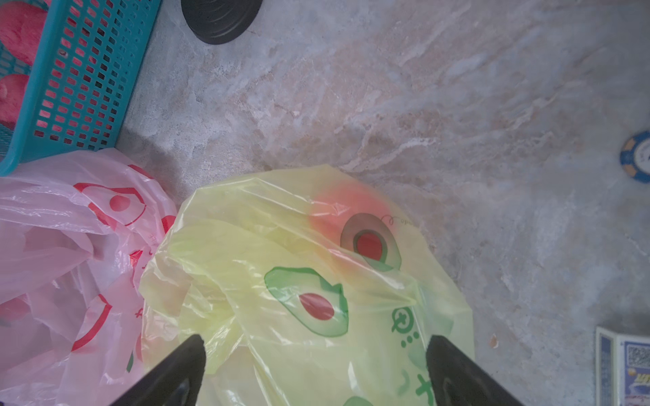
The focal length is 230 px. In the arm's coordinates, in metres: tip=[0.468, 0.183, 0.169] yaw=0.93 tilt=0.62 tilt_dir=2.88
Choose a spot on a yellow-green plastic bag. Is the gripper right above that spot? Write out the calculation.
Yellow-green plastic bag: at (292, 267)
Spot straight below the gripper: (334, 314)
Error right in the image ~ -0.029 m
Error up in the image ~ 0.024 m
Image right, in the arm's axes = (cos(yaw), sin(yaw)) = (cos(0.93), sin(0.93)) = (0.598, 0.802)
Image up, in the arm's axes = (-sin(yaw), cos(yaw)) = (-0.802, 0.598)
Move = error right * image right + error up * image up = -0.029 * (0.598, 0.802) + 0.024 * (-0.802, 0.598) = (-0.037, -0.009) m
New position = tip + move = (0.468, 0.183) + (-0.037, -0.009) = (0.431, 0.174) m
Distance to move = sqrt((-0.037)**2 + (-0.009)**2) = 0.038 m
Lined up (within 0.02 m)? 0.038 >= 0.02, so no
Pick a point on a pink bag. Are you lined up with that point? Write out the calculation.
Pink bag: at (89, 215)
Spot straight below the gripper: (334, 314)
Error right in the image ~ -0.313 m
Error up in the image ~ 0.068 m
Image right, in the arm's axes = (cos(yaw), sin(yaw)) = (cos(0.93), sin(0.93)) = (0.598, 0.802)
Image up, in the arm's axes = (-sin(yaw), cos(yaw)) = (-0.802, 0.598)
Move = error right * image right + error up * image up = -0.313 * (0.598, 0.802) + 0.068 * (-0.802, 0.598) = (-0.242, -0.210) m
New position = tip + move = (0.468, 0.183) + (-0.242, -0.210) = (0.226, -0.027) m
Distance to move = sqrt((-0.242)**2 + (-0.210)**2) = 0.320 m
Lined up (within 0.02 m)? 0.320 >= 0.02, so no
